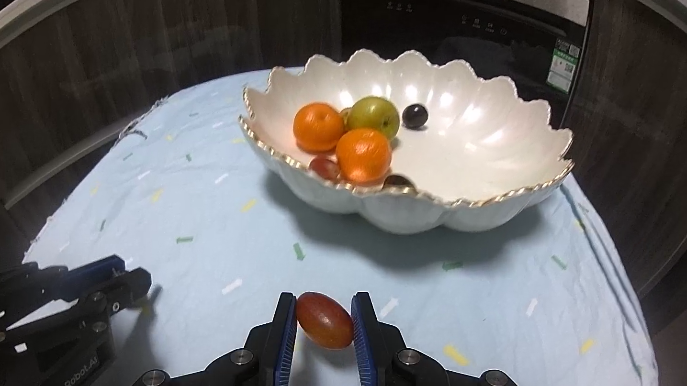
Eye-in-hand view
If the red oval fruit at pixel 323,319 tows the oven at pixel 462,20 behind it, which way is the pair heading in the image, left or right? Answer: Left.
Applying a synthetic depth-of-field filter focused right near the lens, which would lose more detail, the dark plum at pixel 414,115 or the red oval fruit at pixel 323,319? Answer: The dark plum.
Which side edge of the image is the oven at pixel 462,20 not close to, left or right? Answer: Left.
